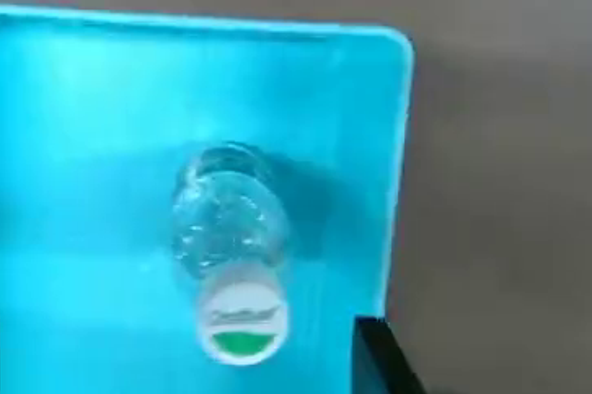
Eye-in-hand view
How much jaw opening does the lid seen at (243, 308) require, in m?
0.030 metres

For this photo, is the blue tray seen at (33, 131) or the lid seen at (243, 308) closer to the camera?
the lid

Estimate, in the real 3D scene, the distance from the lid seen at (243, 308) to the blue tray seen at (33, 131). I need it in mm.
217 millimetres

